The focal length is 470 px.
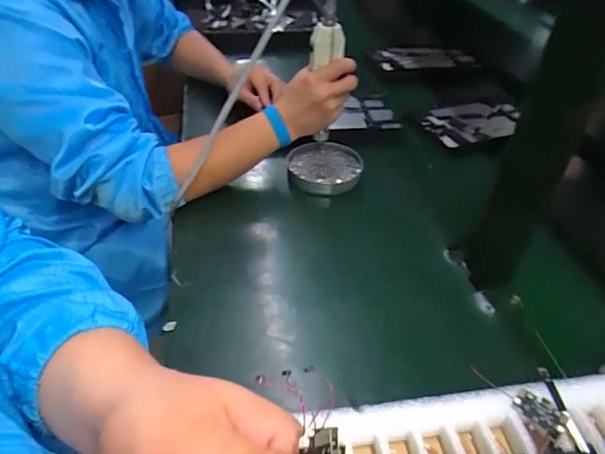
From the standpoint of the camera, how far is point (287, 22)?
1406 millimetres

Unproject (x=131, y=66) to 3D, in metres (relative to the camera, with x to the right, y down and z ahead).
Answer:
(-0.277, -0.261, 0.755)

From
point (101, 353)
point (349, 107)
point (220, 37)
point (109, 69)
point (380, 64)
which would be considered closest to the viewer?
point (101, 353)

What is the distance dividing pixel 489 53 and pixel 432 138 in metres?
0.409

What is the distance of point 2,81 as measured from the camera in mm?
551

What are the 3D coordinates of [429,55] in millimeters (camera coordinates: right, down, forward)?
(321, -434, 1179)

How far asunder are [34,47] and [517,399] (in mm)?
590

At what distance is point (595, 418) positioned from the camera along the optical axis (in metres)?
0.347

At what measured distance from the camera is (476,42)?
3.696 feet

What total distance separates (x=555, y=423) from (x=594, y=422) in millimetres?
37

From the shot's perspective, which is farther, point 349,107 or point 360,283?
point 349,107

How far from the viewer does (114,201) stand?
605 mm

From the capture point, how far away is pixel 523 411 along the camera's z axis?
340 mm

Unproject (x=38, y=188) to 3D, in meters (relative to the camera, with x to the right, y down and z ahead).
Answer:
(-0.406, -0.058, 0.714)

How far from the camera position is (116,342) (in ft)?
0.862

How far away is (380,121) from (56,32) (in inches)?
19.93

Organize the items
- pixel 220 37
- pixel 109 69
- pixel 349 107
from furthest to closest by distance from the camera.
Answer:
pixel 220 37 > pixel 349 107 > pixel 109 69

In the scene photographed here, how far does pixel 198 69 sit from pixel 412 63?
530mm

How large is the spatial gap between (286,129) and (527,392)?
0.456m

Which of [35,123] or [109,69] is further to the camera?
[109,69]

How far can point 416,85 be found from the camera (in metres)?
1.121

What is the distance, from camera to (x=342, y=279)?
2.425 feet

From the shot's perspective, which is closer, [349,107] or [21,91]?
[21,91]
